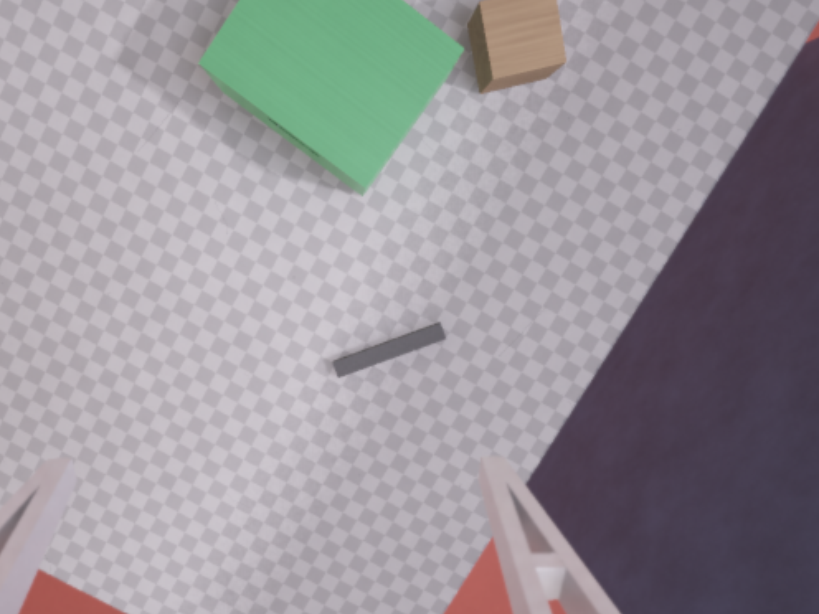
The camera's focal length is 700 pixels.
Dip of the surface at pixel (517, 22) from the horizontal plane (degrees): 0
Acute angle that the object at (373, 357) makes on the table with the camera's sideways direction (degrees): 20
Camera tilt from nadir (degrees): 7
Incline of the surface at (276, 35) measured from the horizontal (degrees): 0
